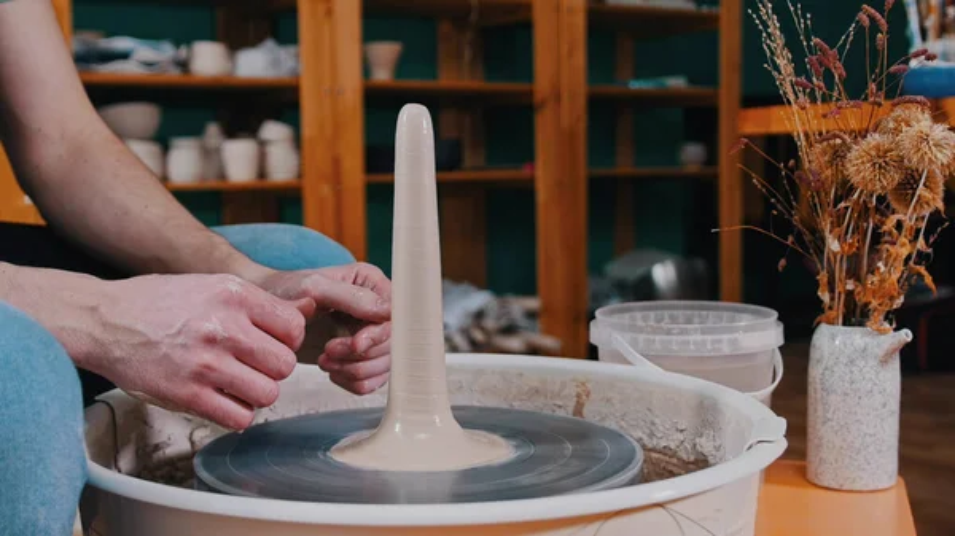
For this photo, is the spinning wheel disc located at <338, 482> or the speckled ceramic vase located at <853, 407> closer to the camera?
the spinning wheel disc
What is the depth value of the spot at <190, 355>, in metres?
approx. 1.051 m
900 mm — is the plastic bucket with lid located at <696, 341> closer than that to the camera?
nope
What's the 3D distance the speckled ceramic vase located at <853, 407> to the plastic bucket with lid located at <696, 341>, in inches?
approx. 5.8 in
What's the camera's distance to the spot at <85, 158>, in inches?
approx. 56.7 in
